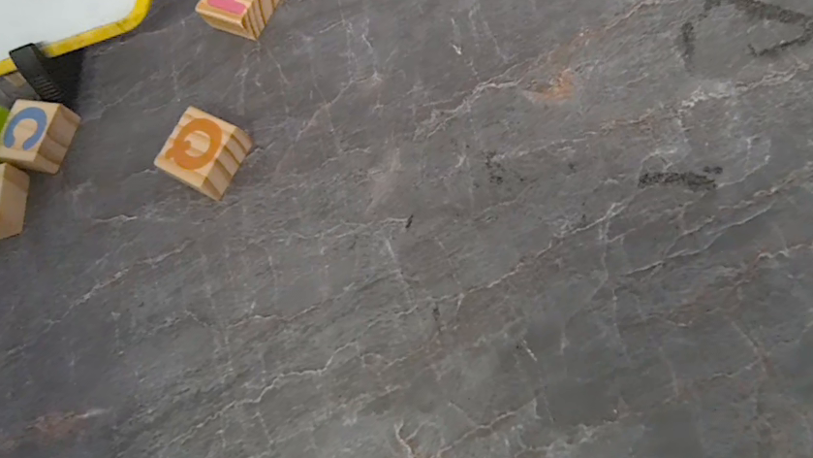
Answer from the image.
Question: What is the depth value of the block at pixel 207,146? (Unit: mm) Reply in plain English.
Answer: Relative to the camera, the block at pixel 207,146 sits at a depth of 281 millimetres.

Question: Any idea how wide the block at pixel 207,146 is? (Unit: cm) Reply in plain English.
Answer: The real-world width of the block at pixel 207,146 is close to 3.2 centimetres.

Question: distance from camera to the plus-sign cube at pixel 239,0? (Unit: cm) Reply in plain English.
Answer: From where the picture was taken, the plus-sign cube at pixel 239,0 is about 31.0 centimetres away.

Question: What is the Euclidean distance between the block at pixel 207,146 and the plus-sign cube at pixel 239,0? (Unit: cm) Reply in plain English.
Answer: The block at pixel 207,146 and the plus-sign cube at pixel 239,0 sit about 7.3 centimetres from each other.

